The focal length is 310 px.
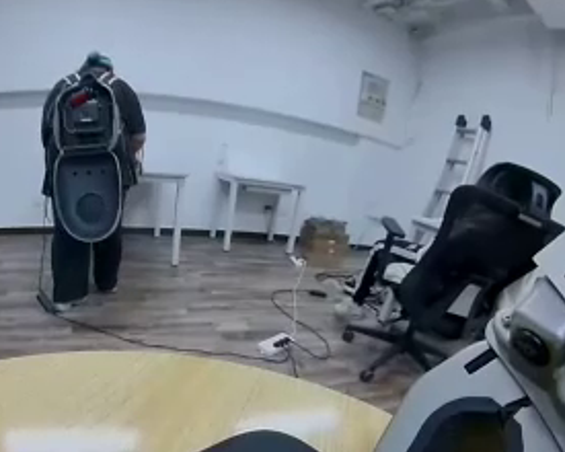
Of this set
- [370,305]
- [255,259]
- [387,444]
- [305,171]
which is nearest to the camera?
[387,444]

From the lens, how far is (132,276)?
213.2 cm

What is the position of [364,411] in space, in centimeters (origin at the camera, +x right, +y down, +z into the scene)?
(7.7, 14.9, 23.8)

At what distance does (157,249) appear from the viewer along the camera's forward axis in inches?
113.28

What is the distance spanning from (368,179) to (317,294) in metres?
2.400

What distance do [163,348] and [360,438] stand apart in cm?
140.7

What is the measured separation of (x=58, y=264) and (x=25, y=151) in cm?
199.8

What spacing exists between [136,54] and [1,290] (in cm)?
258.3

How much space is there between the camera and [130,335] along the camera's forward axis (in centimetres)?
139.8

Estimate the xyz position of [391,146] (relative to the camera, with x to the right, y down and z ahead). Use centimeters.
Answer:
(150.6, -110.4, 455.1)

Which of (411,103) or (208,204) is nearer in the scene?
(208,204)

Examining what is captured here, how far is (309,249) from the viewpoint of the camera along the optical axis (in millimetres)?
4046

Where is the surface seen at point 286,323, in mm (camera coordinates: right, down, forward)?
(44, 619, 1978)

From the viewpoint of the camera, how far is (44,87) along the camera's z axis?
8.094 ft

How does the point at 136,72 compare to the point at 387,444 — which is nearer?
the point at 387,444

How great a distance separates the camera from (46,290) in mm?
1600

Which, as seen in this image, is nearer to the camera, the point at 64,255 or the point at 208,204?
the point at 64,255

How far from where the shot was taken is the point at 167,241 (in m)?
3.192

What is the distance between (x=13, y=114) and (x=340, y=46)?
145.14 inches

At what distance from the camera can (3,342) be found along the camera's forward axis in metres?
1.015

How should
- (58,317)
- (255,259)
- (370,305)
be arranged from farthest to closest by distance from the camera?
1. (255,259)
2. (370,305)
3. (58,317)

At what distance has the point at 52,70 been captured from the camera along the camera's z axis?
2.475 meters

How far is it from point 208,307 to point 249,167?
85.12 inches
